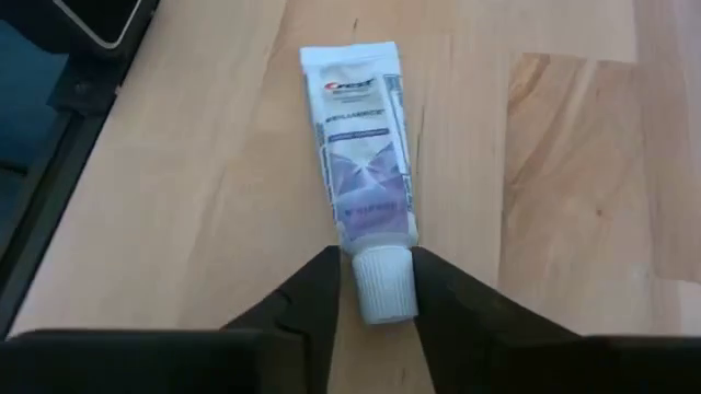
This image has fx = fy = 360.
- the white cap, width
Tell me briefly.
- About 0.6 inches across.
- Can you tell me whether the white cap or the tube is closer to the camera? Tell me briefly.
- The white cap is nearer the lens.
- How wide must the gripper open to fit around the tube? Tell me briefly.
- Roughly 1.0 inches.
